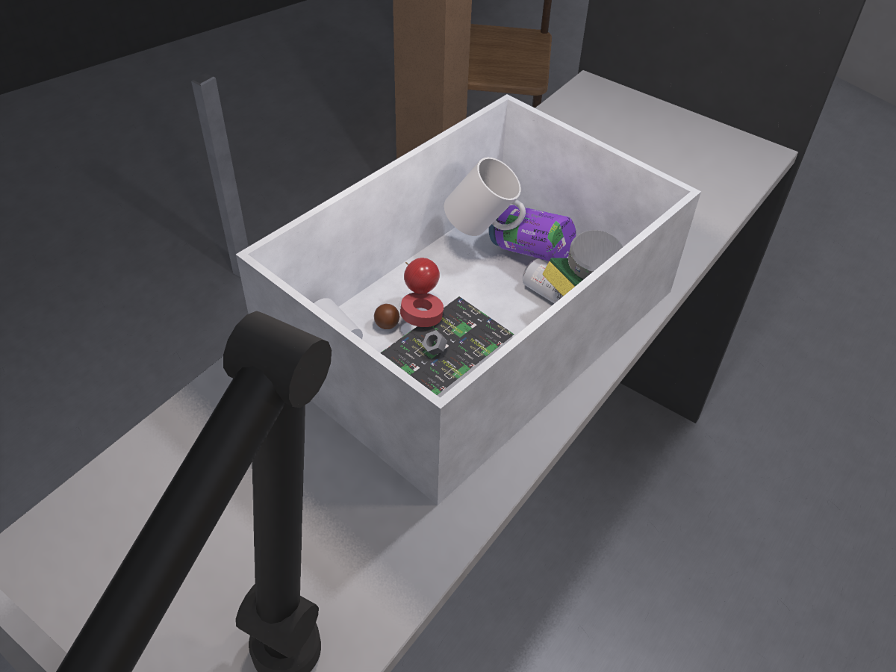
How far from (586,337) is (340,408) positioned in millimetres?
385

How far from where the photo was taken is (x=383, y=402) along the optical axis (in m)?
1.128

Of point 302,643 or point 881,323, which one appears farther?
point 881,323

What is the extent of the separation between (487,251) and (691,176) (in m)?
0.489

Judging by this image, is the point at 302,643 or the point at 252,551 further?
the point at 252,551

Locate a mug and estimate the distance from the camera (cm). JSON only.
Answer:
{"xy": [481, 202], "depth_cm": 139.8}

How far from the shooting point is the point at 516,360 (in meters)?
1.126

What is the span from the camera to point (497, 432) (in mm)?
1215

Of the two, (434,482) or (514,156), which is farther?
(514,156)

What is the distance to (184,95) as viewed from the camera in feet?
11.841

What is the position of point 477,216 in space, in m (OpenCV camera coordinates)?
(0.049, -0.201, 1.419)

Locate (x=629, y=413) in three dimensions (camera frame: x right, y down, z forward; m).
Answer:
(0.536, 0.229, 2.506)

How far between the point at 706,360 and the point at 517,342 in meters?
1.356

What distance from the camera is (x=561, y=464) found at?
2.377m

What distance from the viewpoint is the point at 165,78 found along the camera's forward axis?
12.134 ft

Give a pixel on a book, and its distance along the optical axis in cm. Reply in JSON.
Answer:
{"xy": [459, 351], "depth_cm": 134.7}

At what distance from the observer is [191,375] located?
2560 mm

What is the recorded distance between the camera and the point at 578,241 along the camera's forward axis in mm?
1346

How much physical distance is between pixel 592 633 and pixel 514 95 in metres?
2.402
